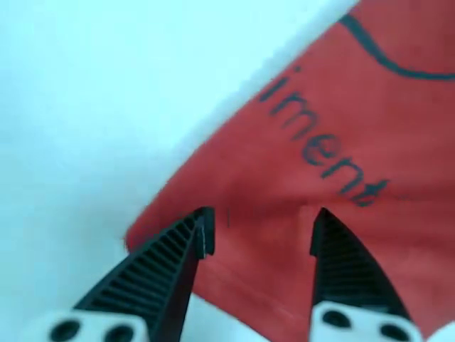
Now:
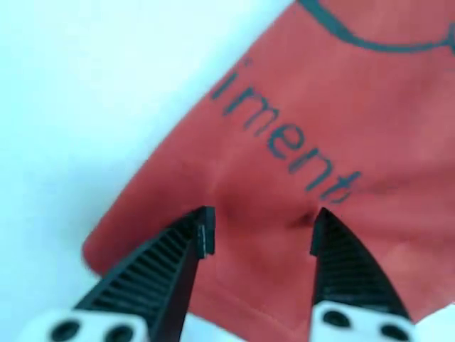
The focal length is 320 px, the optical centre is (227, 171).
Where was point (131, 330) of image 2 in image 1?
on the gripper
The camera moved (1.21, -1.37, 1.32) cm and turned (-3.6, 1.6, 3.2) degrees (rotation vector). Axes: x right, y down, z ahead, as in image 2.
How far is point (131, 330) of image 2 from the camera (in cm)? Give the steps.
Match in image 1: it moves with the camera, so can't triangulate
Depth ≈ 7.3 cm
